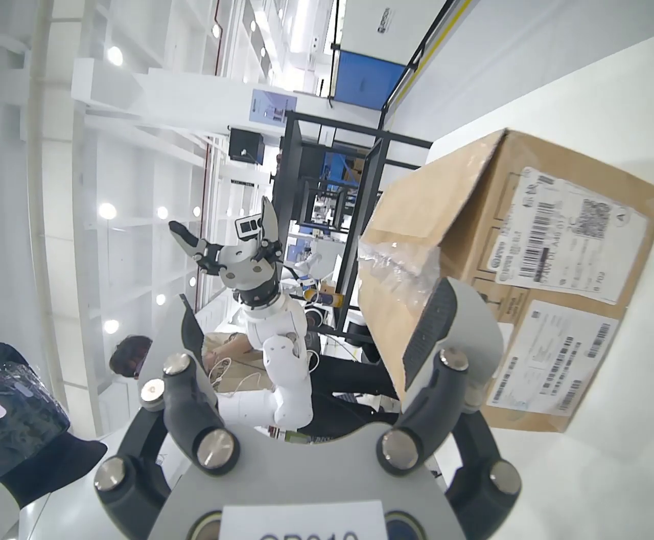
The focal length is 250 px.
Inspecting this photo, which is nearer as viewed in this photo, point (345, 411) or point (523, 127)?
point (523, 127)

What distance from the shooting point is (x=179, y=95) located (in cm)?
328.4

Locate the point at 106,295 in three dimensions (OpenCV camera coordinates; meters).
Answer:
(-3.225, 0.345, 3.698)

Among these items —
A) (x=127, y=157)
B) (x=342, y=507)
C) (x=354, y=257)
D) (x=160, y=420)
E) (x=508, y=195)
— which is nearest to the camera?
(x=342, y=507)

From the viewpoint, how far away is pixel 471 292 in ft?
0.278

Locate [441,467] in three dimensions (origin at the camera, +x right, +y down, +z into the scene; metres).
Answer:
(0.197, 0.306, 0.378)

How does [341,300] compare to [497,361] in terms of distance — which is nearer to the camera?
[497,361]

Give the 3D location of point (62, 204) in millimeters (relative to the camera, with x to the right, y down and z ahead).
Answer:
(-3086, -844, 2824)

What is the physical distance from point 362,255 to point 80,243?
401.1 centimetres

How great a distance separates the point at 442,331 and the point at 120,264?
194.17 inches

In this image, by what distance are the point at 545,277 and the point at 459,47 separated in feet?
9.195

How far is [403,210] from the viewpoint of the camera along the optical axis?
32.2cm

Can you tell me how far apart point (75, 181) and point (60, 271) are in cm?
115.3

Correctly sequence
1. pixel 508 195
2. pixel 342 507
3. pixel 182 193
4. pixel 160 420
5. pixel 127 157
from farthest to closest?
pixel 182 193
pixel 127 157
pixel 508 195
pixel 160 420
pixel 342 507

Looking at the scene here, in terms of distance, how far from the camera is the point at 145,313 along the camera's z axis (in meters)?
4.491

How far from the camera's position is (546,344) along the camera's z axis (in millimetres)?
195

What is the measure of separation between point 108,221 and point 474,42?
475.7 cm

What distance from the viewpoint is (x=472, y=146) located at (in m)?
0.193

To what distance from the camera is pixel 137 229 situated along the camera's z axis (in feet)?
13.340

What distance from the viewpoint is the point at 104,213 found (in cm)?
343.8

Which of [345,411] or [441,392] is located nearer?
[441,392]

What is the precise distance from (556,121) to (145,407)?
1.551 feet

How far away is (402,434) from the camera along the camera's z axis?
0.057 metres
